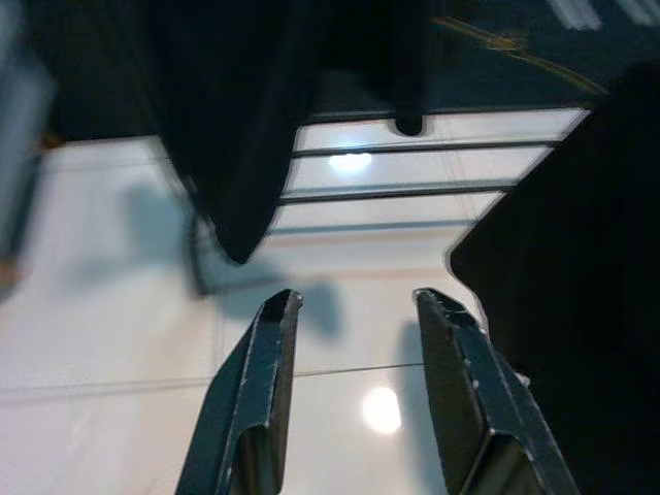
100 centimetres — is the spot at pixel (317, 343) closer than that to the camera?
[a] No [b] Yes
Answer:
b
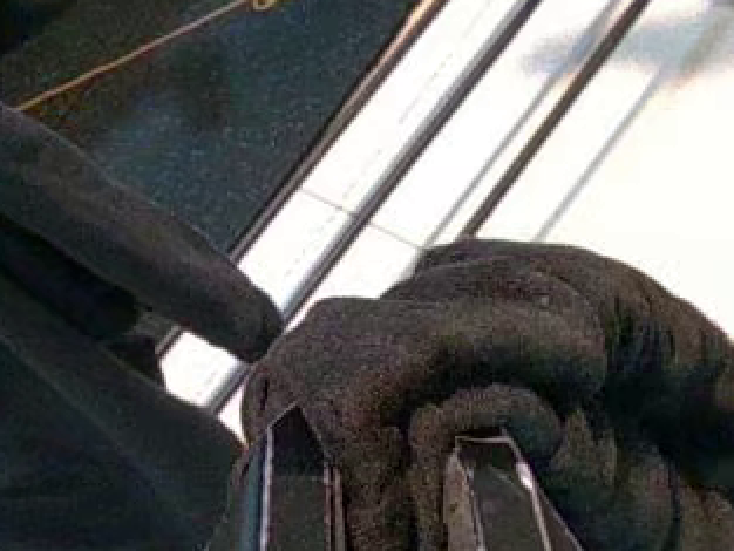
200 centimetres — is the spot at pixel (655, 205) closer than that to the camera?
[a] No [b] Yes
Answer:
b
